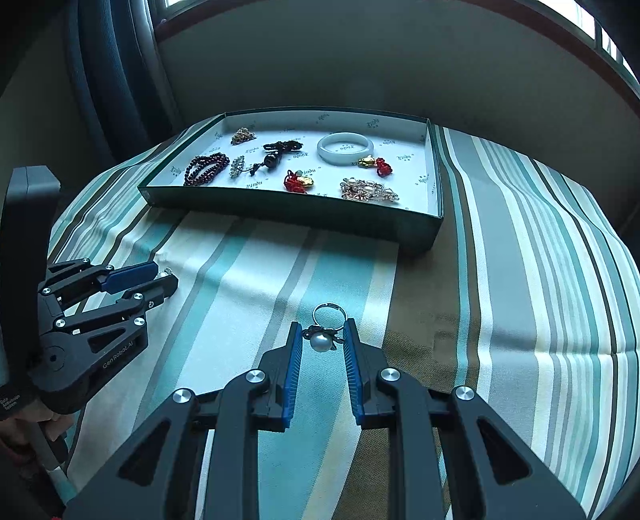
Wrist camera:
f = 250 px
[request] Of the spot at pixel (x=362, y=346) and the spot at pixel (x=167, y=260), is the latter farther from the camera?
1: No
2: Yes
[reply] 2
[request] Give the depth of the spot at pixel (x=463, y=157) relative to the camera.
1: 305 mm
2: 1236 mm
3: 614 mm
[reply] 1
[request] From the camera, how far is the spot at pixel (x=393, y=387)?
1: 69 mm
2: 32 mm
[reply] 1
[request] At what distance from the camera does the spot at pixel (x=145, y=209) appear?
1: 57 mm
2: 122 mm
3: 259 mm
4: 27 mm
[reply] 3
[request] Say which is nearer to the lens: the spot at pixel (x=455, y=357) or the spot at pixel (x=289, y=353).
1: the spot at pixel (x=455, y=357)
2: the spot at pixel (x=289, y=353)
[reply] 2
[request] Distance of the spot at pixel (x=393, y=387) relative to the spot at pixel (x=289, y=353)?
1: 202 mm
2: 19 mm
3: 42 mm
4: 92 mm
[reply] 3
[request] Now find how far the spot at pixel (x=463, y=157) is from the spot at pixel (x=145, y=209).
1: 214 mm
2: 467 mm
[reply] 2
